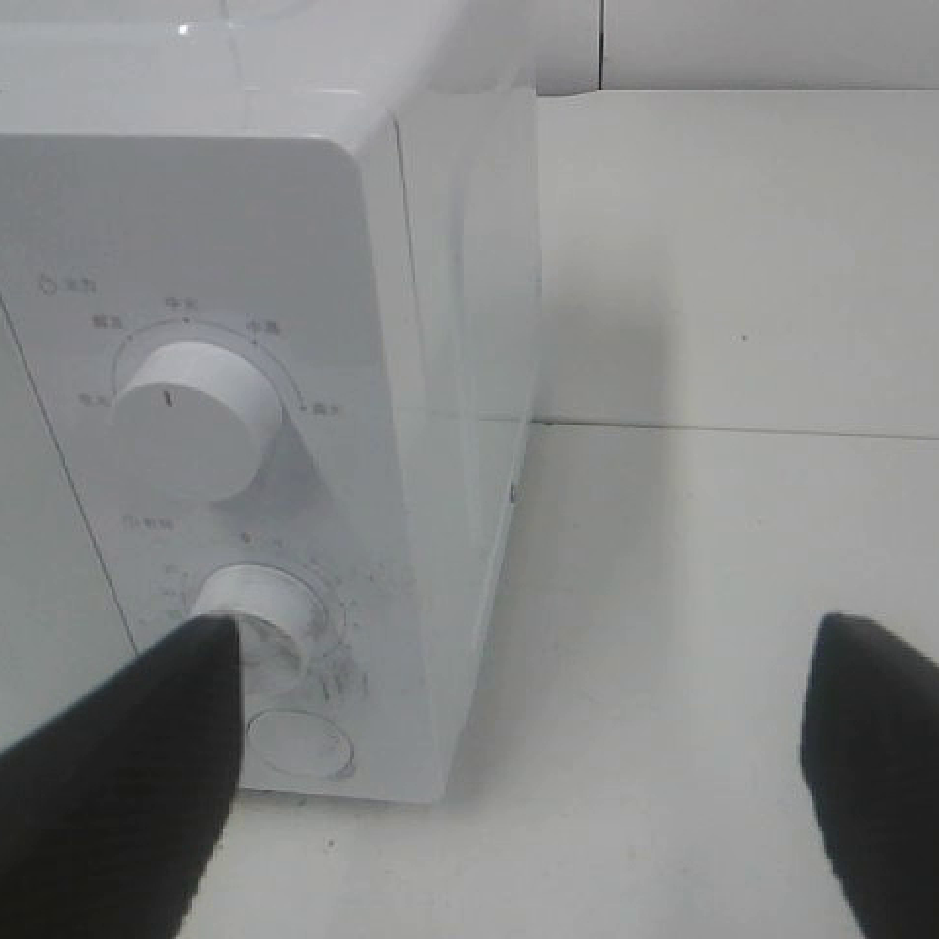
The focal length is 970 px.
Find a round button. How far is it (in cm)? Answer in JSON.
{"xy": [198, 415], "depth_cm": 22.9}
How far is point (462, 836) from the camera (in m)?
0.346
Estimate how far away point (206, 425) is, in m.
0.231
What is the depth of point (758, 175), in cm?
83.8
